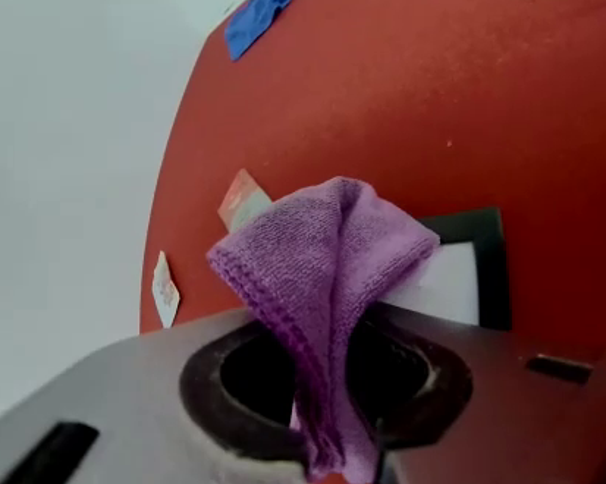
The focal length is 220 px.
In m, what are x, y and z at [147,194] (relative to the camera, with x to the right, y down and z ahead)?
(-0.346, -0.090, 0.433)

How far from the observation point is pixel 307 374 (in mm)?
78

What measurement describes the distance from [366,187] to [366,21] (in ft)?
0.666

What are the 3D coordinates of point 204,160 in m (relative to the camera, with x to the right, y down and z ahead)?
(-0.151, -0.118, 0.306)

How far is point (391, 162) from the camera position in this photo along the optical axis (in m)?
0.134

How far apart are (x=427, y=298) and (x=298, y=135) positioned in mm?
170

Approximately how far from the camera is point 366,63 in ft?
0.494

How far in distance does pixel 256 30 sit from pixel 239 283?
468mm

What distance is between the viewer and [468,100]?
0.101 m

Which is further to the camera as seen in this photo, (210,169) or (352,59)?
(210,169)

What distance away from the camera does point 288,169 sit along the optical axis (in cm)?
19.3

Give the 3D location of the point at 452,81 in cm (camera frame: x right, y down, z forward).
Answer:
(10.4, -10.7, 10.6)

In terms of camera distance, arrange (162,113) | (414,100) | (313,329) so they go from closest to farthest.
(313,329) < (414,100) < (162,113)

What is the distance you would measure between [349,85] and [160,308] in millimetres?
408

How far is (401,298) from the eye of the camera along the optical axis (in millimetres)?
127

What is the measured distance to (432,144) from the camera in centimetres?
11.7

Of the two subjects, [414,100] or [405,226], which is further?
[414,100]

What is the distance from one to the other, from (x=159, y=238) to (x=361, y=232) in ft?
1.305

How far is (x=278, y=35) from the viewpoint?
0.251m

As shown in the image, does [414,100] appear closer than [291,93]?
Yes

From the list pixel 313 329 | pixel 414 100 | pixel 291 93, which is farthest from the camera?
pixel 291 93

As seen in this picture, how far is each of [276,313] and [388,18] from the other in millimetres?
264

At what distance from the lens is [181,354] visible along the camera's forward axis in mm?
65
